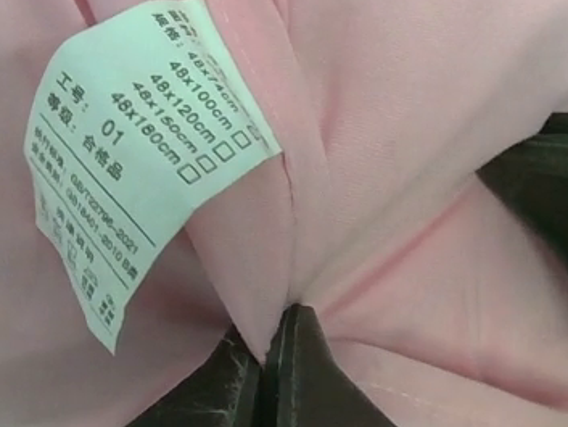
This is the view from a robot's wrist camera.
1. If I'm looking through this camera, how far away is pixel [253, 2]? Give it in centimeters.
Its depth is about 11.4cm.
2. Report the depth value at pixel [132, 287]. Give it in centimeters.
The depth is 12.1cm.
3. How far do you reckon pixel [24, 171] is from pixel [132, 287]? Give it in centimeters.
Approximately 3.8cm.
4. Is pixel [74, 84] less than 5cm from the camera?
no
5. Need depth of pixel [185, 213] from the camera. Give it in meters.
Approximately 0.112m.
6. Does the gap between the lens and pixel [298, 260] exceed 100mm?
yes
